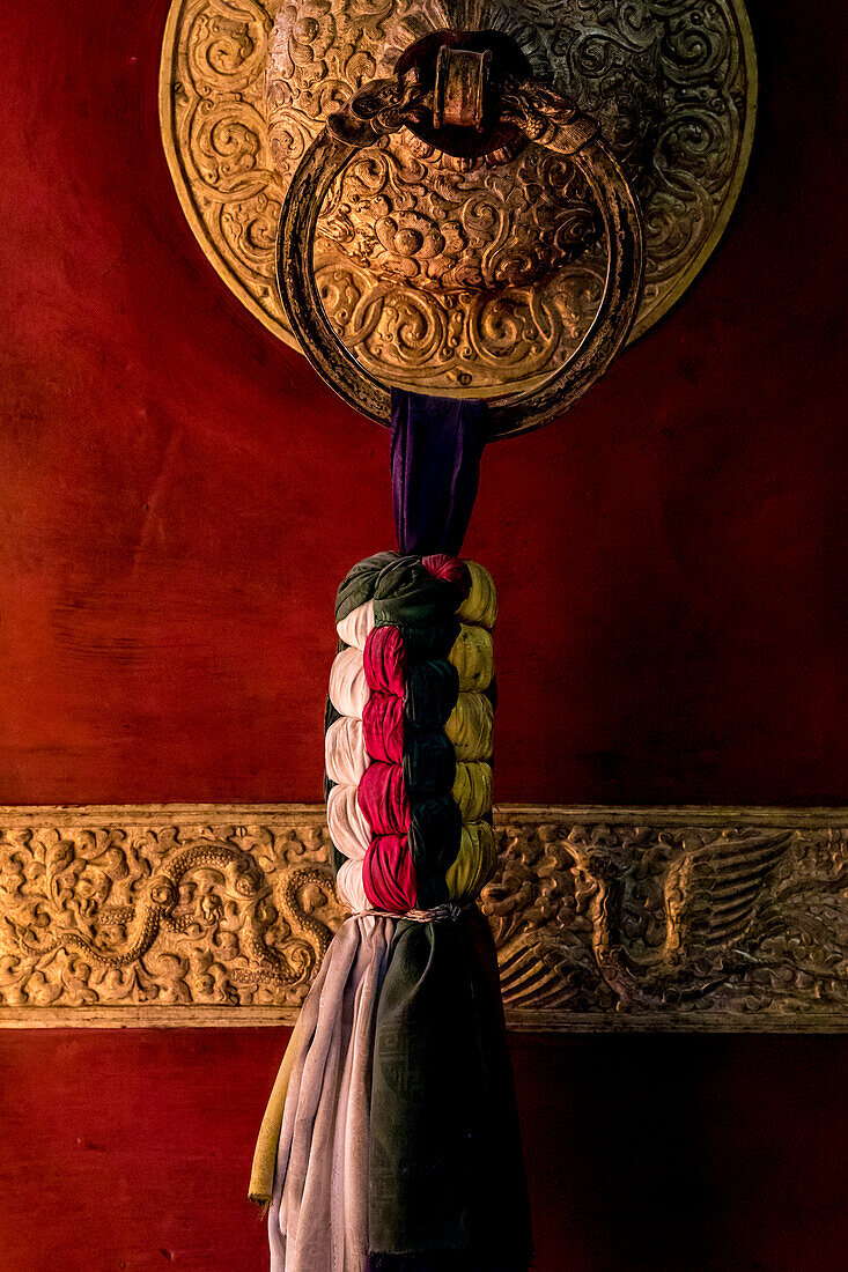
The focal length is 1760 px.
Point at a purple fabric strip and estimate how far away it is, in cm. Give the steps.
Location: (434, 470)
Edges: (430, 552), (439, 398)
Apparent size = √((439 - 430)² + (552 - 398)²) = 154 px
Real size ≈ 7.3 cm
Depth = focal length · real size / apparent size = 1760 · 7.3 / 154 = 83.4 cm
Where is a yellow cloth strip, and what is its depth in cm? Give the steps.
Location: (273, 1128)
Edges: (256, 1203), (299, 1017)
Apparent size = √((299 - 256)² + (1203 - 1017)²) = 191 px
Real size ≈ 8.6 cm
Depth = focal length · real size / apparent size = 1760 · 8.6 / 191 = 79.2 cm
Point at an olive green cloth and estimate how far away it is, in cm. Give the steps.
Location: (444, 1103)
Edges: (437, 923), (450, 1250)
Apparent size = √((450 - 437)² + (1250 - 923)²) = 327 px
Real size ≈ 14.2 cm
Depth = focal length · real size / apparent size = 1760 · 14.2 / 327 = 76.4 cm
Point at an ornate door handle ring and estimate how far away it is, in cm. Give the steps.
Location: (536, 127)
Edges: (289, 191), (641, 278)
Apparent size = √((641 - 289)² + (278 - 191)²) = 363 px
Real size ≈ 17.0 cm
Depth = focal length · real size / apparent size = 1760 · 17.0 / 363 = 82.4 cm
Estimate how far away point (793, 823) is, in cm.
93.8
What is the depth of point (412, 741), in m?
0.778
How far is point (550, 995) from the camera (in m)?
0.927
